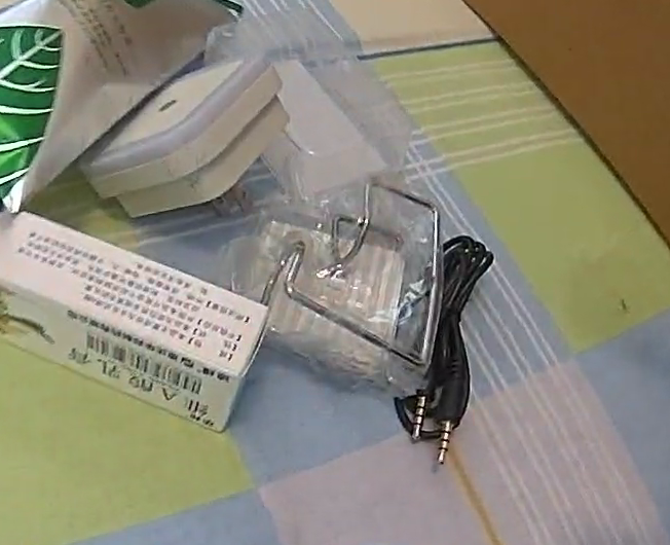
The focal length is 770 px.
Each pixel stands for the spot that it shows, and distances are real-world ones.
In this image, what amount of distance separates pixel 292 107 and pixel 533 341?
0.142m

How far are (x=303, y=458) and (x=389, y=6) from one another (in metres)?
0.260

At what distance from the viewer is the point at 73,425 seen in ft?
0.749

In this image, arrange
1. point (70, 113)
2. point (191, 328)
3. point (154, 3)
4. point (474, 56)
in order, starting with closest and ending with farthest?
point (191, 328), point (70, 113), point (154, 3), point (474, 56)

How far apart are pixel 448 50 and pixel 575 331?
16.5 centimetres

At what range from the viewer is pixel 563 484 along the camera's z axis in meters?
0.267

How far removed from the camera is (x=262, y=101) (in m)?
0.262

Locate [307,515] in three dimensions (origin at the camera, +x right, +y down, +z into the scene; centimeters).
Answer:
(-0.7, 7.6, 23.4)

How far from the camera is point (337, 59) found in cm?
36.2

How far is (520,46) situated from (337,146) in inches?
5.58

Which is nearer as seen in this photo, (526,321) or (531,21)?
(526,321)

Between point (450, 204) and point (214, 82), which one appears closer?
point (214, 82)

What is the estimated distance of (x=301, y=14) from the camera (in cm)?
37.4

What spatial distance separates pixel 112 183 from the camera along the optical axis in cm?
25.9

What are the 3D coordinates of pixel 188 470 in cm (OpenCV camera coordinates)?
(-4.5, 6.2, 23.1)

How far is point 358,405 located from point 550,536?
84mm

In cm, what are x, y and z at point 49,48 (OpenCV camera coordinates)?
(-9.3, -7.8, 24.1)

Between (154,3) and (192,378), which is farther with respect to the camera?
(154,3)

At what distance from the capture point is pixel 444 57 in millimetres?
388

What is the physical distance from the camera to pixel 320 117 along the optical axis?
0.335 metres

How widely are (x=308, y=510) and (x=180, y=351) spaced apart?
2.69 inches

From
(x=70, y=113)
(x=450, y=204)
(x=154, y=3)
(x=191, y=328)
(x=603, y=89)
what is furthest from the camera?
(x=603, y=89)

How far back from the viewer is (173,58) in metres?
0.297
